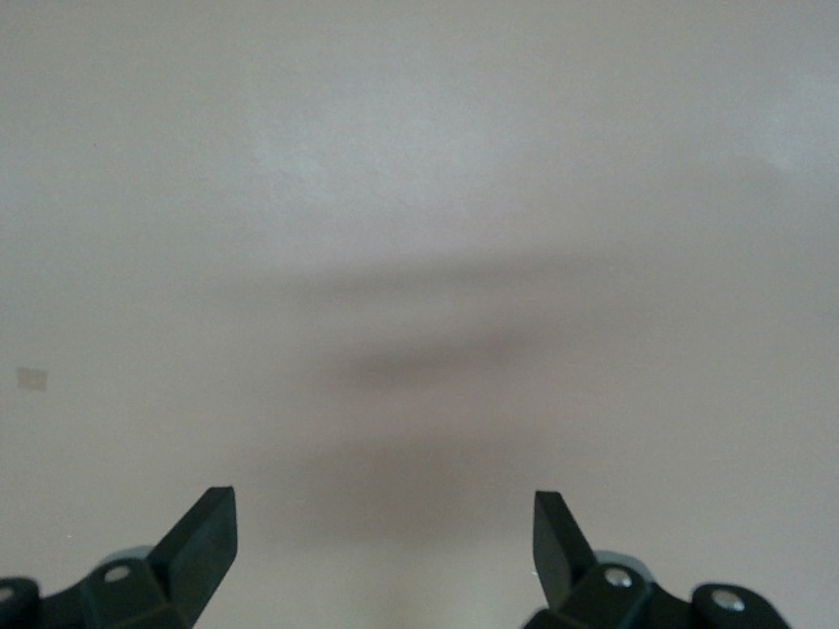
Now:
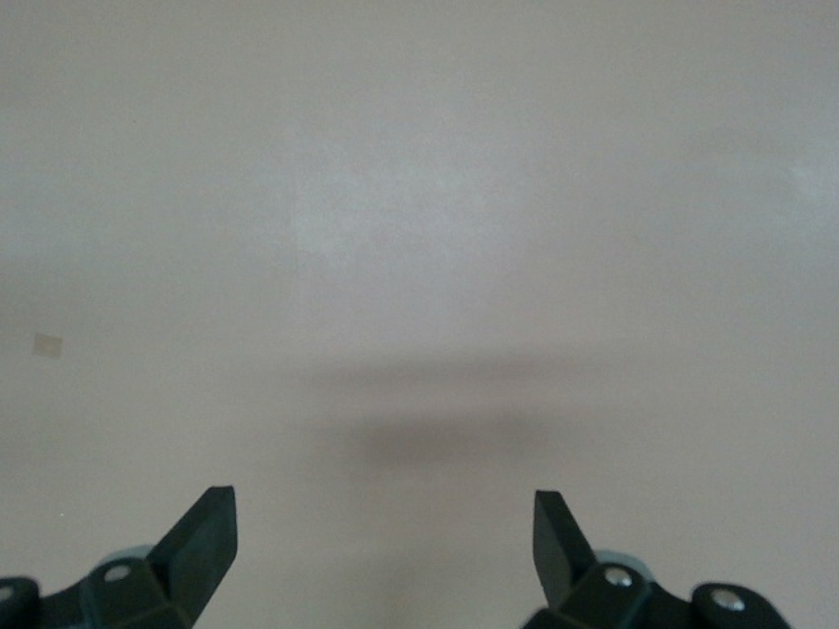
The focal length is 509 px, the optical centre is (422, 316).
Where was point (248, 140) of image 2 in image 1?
[216, 159]
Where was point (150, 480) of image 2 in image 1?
[152, 500]
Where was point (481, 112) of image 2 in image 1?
[460, 116]
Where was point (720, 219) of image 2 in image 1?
[705, 217]
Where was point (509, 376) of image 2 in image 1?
[497, 383]
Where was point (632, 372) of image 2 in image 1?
[617, 372]
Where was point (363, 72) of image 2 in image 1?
[333, 79]
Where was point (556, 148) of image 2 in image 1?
[539, 152]
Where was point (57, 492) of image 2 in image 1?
[61, 516]
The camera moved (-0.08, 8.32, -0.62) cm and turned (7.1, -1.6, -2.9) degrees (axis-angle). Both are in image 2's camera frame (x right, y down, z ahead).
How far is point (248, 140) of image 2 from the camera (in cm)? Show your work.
Match in image 1: (216, 159)
Lens distortion: small
With the camera's turn undone = (216, 159) rotated by (-7.1, 1.6, 2.9) degrees = (245, 218)
Disparity in y = 218 - 140 = 78 px
Pixels from centre = 218 - 316 = -98 px
Depth = (focal length · move down - pixels from centre · move ahead) / disparity = (509 · 8.32 - (-98) · (-0.62)) / 78 = (4234.88 - 60.76) / 78 = 4174.12 / 78 = 53.5 cm
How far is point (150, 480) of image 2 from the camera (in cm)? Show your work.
Match in image 1: (152, 500)
Lens distortion: small
With the camera's turn undone = (152, 500) rotated by (-7.1, 1.6, 2.9) degrees = (145, 557)
Disparity in y = 557 - 480 = 77 px
Pixels from centre = 557 - 316 = 241 px
Depth = (focal length · move down - pixels from centre · move ahead) / disparity = (509 · 8.32 - 241 · (-0.62)) / 77 = (4234.88 - (-149.42)) / 77 = 4384.3 / 77 = 56.9 cm
